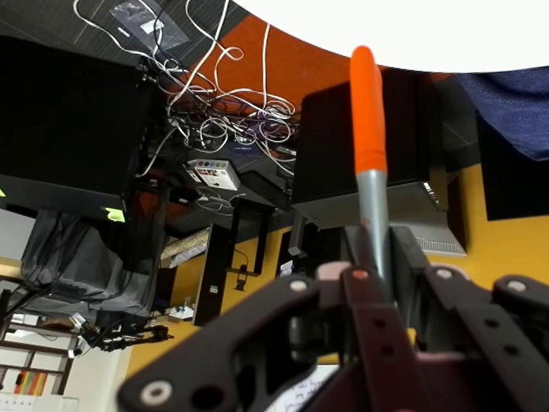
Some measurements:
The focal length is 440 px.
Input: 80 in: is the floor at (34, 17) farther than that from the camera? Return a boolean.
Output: false
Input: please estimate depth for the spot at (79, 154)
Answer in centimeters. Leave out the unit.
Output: 140.4
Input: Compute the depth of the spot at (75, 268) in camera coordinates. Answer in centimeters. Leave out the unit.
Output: 159.2
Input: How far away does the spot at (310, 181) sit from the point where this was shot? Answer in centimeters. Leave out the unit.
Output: 140.7
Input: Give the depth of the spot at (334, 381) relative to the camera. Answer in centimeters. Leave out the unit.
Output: 8.9
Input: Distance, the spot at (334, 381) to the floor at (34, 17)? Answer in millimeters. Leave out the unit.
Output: 1660
